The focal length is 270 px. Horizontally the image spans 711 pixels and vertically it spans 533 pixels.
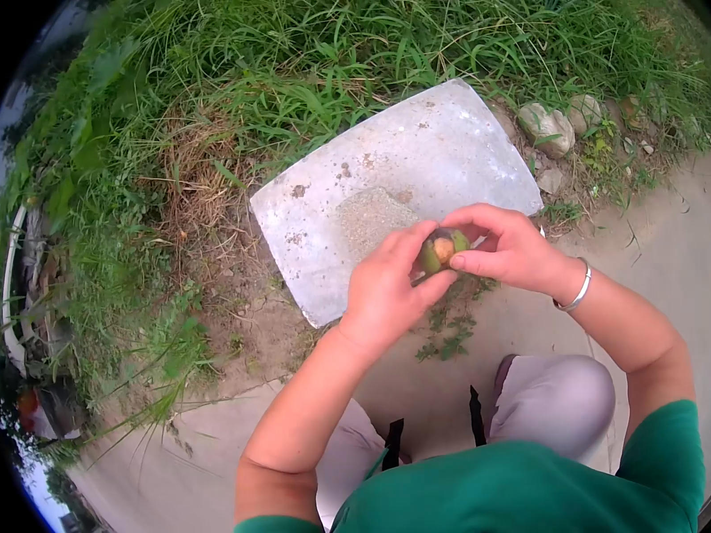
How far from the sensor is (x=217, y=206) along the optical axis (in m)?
0.671

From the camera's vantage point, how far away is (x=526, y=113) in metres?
0.441

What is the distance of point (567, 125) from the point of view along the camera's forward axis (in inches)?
16.36

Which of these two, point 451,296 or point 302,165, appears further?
point 451,296

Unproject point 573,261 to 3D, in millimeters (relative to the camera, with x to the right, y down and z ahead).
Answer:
(196, -5, 189)

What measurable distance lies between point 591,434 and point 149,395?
1473mm

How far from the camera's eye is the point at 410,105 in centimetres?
37.2

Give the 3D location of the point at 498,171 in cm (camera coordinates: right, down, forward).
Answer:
(20.8, -14.3, 34.6)

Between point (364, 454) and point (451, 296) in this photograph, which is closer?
point (364, 454)

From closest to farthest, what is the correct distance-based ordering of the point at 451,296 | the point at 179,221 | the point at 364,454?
1. the point at 364,454
2. the point at 451,296
3. the point at 179,221

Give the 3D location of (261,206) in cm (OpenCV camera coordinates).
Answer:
(-16.3, -10.3, 44.3)

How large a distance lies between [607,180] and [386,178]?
633 mm

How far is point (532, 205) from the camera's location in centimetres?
33.6

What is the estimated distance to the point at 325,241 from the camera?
1.356 ft

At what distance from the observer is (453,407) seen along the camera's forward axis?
56.2cm

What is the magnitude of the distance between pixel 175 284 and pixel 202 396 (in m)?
0.402

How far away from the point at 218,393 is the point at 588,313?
3.101 ft

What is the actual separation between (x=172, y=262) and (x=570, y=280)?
956mm

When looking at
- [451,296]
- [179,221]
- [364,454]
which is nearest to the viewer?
[364,454]

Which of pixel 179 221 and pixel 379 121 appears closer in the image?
pixel 379 121

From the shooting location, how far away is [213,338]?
2.343 ft

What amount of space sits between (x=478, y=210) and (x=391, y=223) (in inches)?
5.32

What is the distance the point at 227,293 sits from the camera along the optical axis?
708 millimetres
